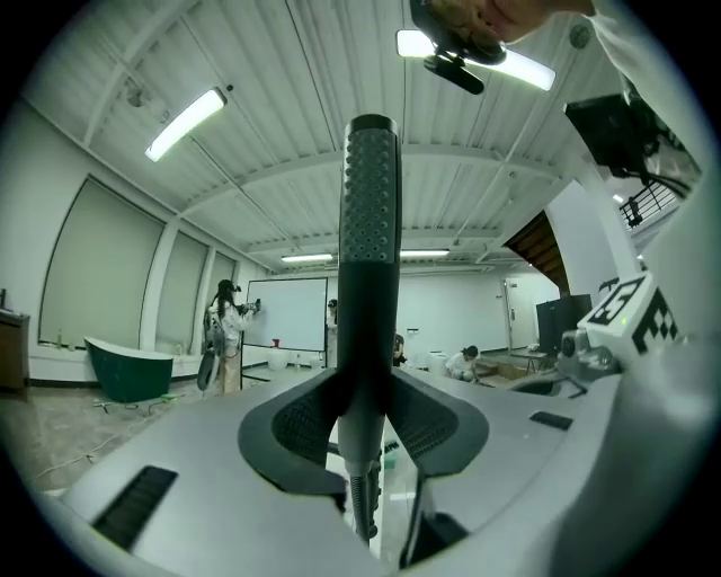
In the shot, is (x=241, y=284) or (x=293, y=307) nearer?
(x=293, y=307)

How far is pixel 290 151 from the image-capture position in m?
1.761

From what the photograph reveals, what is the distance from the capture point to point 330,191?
253.7cm

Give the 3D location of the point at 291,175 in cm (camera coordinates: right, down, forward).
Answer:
(-92.9, -149.0, 192.6)

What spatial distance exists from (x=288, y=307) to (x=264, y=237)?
237.2cm

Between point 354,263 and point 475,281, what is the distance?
6166mm

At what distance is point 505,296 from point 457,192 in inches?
172.66

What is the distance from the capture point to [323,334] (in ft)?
7.276

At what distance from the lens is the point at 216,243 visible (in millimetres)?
3222

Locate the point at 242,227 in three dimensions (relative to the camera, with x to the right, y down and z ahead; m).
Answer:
(-2.580, -1.313, 3.156)

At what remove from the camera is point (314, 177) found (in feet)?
7.322

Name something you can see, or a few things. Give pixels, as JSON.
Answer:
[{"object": "hose", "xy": [361, 513]}]

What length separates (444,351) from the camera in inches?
182.95

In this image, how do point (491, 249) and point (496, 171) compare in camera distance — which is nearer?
point (496, 171)

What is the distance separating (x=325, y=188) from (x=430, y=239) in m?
2.491

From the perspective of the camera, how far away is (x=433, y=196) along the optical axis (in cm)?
262.9

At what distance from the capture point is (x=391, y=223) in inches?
3.57
